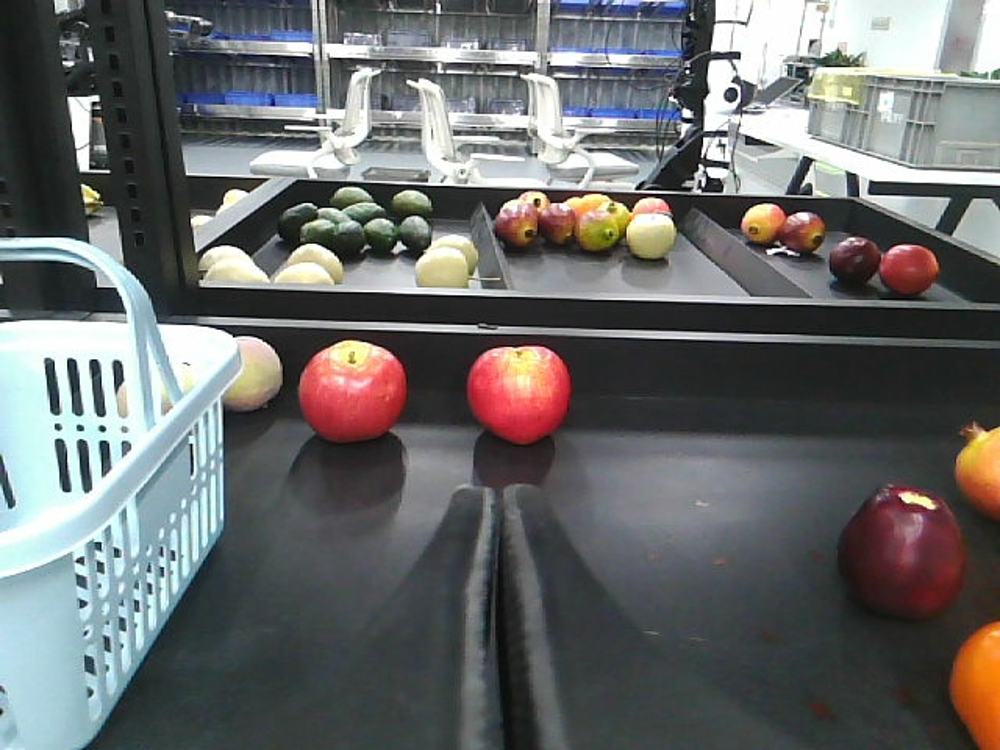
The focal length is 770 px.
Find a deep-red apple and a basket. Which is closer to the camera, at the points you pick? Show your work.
Deep-red apple: pixel (519, 386), depth ≈ 69.7 cm
Basket: pixel (110, 492), depth ≈ 36.4 cm
Compare the depths: 36.4 < 69.7
Closer to the camera: basket
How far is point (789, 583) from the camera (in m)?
0.55
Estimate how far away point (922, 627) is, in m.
0.51
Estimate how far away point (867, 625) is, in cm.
51.5
